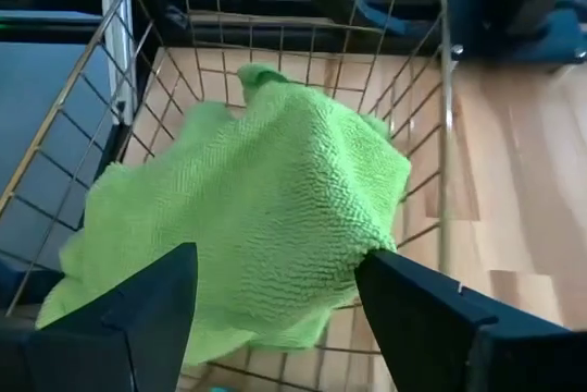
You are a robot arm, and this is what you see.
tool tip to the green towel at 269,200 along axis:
30 mm
